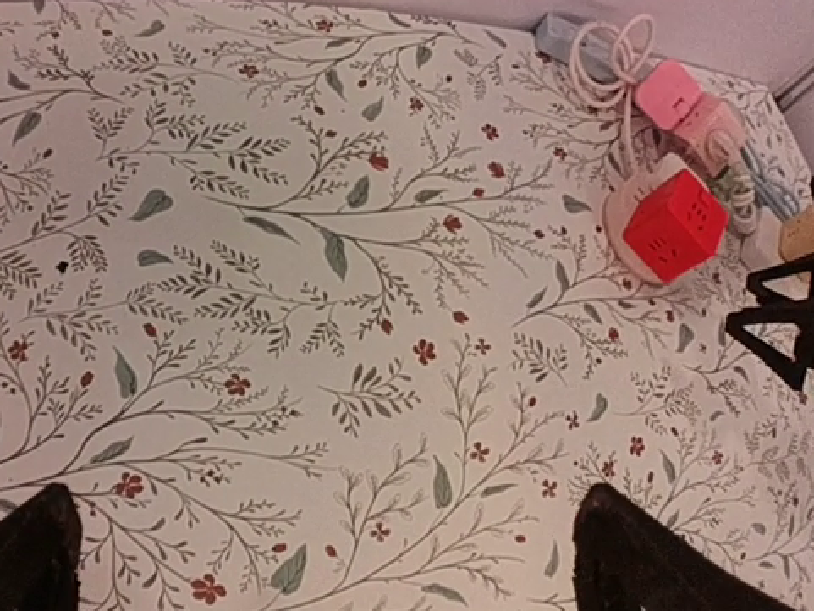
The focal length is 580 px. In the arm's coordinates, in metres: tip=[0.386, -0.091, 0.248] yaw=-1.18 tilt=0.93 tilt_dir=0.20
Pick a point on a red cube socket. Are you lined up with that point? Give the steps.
Red cube socket: at (676, 229)
Spot straight below the gripper: (221, 509)
Gap right in the image ≈ 0.318 m
Gap up in the image ≈ 0.184 m
Image right, in the arm's axes = (cos(yaw), sin(yaw)) = (cos(-1.18), sin(-1.18)) = (0.381, -0.925)
Image up, in the arm's axes = (-sin(yaw), cos(yaw)) = (0.925, 0.381)
Move = gap right × image right + gap up × image up = 0.318 × (0.381, -0.925) + 0.184 × (0.925, 0.381) = (0.291, -0.224) m
New position = tip + move = (0.386, -0.091) + (0.291, -0.224) = (0.677, -0.315) m
Length of the move = √(0.291² + (-0.224)²) = 0.367 m
Lined up (within 0.02 m)? 0.367 ≥ 0.02, so no
